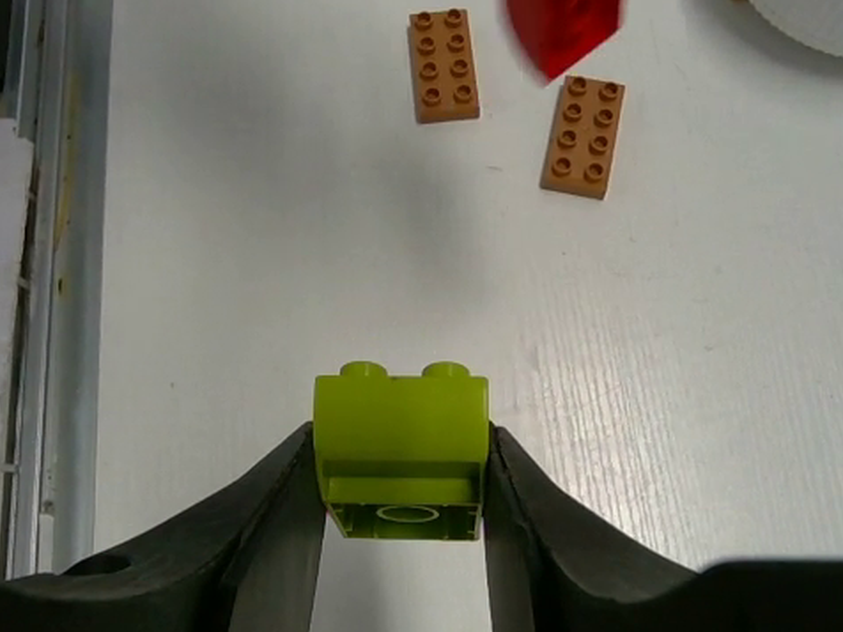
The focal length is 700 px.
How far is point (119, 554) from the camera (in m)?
0.080
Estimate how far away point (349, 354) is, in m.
0.333
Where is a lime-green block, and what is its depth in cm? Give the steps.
Position in the image: (402, 443)
Edge pixels: (316, 451), (487, 451)
Span in pixels = 487 - 316 = 171 px
Real span ≈ 3.1 cm
Distance = focal length * real span / span in pixels = 700 * 3.1 / 171 = 12.7 cm
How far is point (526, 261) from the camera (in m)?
0.343
